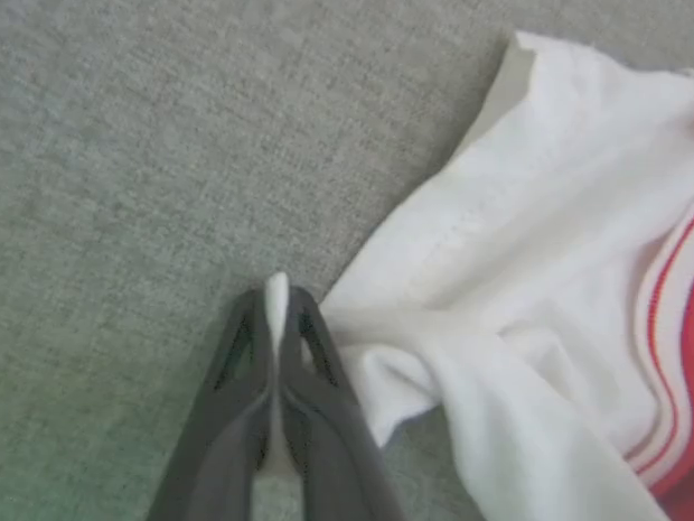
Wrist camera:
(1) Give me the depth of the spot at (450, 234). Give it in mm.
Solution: 112 mm, roughly.
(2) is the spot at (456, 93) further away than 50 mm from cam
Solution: Yep.
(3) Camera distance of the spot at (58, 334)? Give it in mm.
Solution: Looks like 82 mm.
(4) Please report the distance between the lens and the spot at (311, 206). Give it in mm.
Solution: About 103 mm from the camera.
